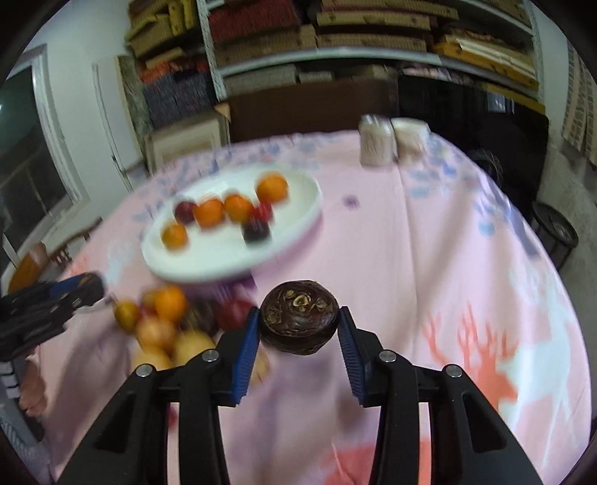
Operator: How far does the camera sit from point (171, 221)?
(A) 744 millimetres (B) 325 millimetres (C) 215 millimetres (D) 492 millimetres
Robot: B
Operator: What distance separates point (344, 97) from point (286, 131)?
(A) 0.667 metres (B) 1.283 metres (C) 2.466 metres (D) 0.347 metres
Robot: D
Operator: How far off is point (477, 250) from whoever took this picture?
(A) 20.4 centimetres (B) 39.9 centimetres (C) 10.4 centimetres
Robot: A
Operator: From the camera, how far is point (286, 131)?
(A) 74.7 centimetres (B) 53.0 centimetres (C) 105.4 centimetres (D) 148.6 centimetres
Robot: C
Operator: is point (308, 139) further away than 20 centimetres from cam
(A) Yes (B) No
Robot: A
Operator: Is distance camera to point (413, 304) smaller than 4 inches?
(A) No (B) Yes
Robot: A
